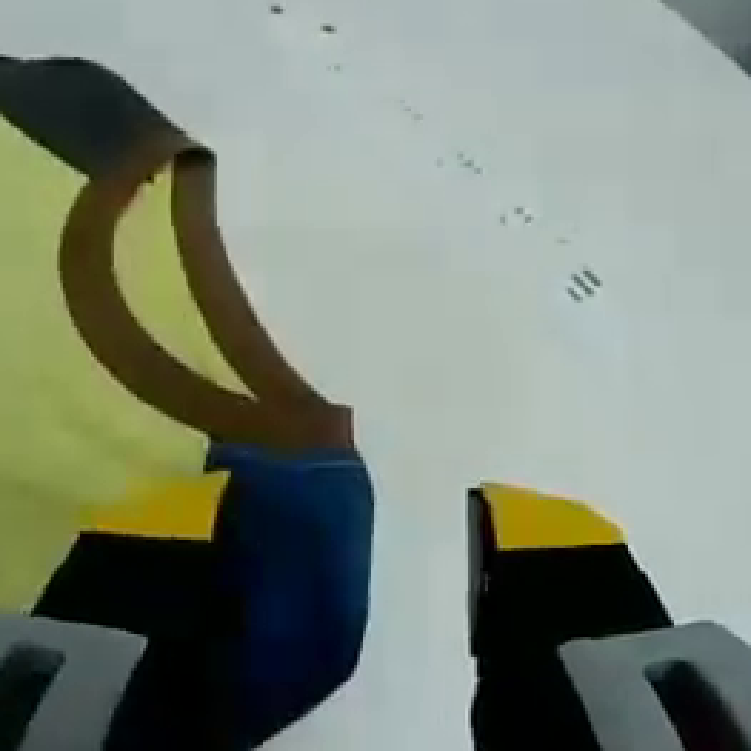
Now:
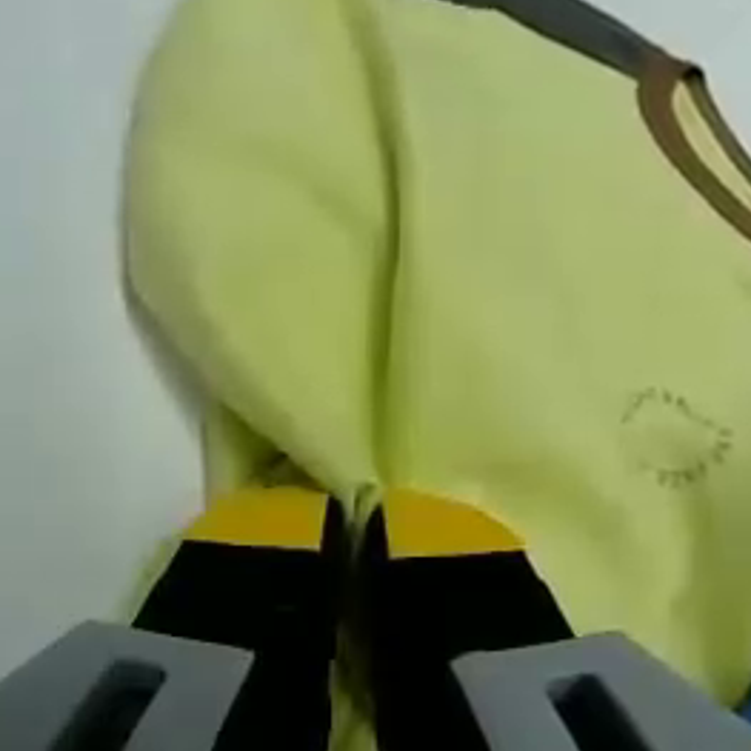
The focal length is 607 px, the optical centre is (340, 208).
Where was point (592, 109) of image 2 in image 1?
out of view
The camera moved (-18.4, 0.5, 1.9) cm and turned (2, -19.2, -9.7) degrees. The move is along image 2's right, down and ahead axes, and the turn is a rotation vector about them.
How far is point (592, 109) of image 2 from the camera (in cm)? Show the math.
Same point in image 1: out of view, so can't triangulate
Estimated depth ≈ 22.0 cm
